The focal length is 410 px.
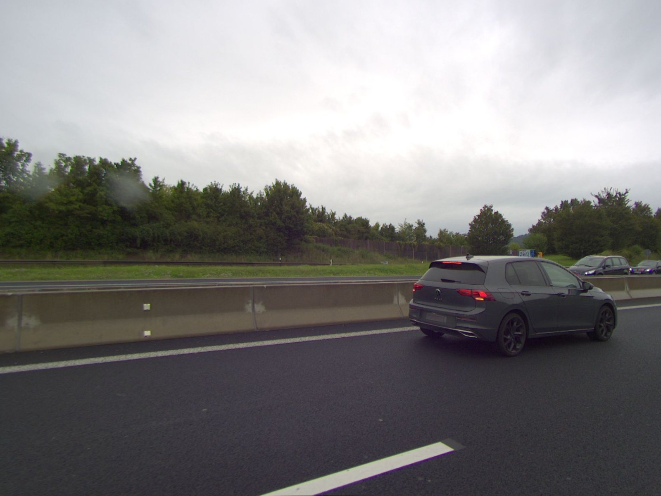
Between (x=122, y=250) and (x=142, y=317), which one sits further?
(x=122, y=250)

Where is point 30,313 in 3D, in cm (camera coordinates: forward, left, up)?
(585, 435, -91)

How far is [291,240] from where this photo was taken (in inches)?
2333

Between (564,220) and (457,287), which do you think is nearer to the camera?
(457,287)

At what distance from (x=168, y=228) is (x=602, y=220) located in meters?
52.2

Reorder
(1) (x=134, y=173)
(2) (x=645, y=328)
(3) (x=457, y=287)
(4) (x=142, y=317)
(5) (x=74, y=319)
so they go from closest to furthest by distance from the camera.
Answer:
(3) (x=457, y=287)
(5) (x=74, y=319)
(4) (x=142, y=317)
(2) (x=645, y=328)
(1) (x=134, y=173)

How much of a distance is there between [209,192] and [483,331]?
51250mm

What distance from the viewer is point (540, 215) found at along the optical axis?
72.0m

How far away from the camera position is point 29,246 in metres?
37.8

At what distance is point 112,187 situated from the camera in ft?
147

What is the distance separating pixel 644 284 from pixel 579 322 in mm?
11597

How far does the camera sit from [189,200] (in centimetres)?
5108

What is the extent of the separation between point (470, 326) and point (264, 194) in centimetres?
5529

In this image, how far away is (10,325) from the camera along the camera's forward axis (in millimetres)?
5713

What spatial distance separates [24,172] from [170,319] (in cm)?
4530

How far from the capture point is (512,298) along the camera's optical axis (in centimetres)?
610

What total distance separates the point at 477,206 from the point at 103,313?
57368mm

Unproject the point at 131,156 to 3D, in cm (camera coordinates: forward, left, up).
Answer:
(4789, 2353, 1042)

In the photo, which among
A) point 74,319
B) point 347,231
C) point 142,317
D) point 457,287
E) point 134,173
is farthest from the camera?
point 347,231

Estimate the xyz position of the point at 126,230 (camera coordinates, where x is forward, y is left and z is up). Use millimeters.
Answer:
(43706, 22101, 1799)

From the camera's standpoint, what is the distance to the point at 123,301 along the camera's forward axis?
6.47 metres

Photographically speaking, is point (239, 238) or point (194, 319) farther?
point (239, 238)

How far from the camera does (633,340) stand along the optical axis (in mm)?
7318
